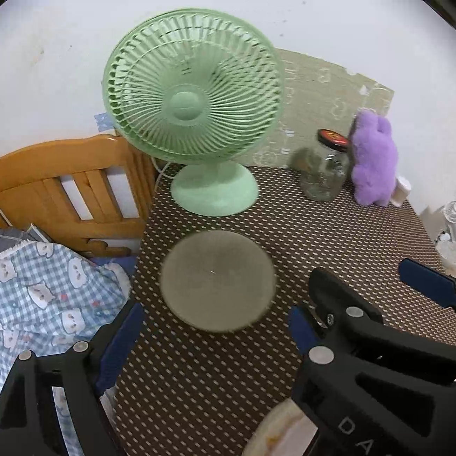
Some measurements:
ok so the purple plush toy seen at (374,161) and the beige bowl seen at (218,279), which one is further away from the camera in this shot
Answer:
purple plush toy
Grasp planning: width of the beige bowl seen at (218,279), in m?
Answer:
0.126
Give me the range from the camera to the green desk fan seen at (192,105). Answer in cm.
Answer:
18.5
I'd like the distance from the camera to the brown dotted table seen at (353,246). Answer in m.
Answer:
0.341
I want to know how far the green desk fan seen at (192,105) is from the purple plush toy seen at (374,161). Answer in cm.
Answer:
40.2
